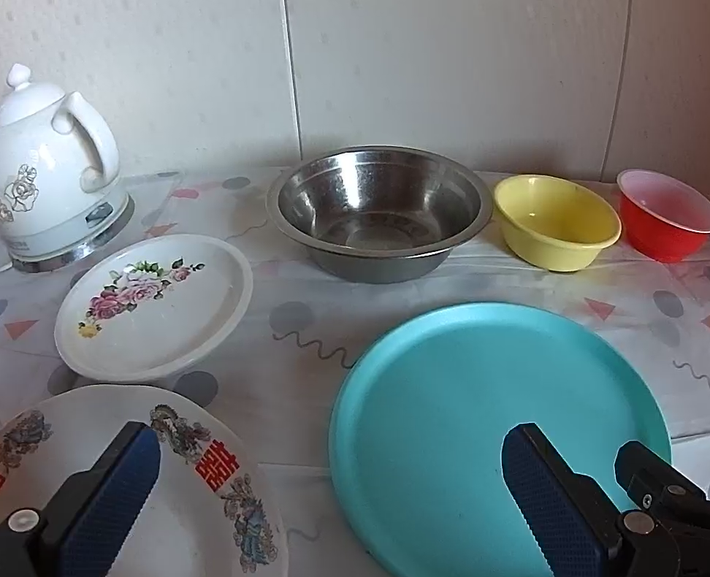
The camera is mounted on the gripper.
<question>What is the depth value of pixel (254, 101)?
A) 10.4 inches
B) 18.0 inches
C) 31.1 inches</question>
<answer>B</answer>
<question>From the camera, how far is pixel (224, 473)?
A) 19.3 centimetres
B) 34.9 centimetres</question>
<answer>A</answer>
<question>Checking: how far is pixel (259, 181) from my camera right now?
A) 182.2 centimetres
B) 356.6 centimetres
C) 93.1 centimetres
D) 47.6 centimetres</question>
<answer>D</answer>
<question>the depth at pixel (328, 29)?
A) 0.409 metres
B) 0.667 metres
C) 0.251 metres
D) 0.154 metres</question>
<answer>A</answer>
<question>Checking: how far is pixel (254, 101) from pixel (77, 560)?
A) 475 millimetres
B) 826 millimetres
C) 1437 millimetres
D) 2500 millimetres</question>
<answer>A</answer>
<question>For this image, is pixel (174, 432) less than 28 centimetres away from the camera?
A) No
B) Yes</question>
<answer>B</answer>
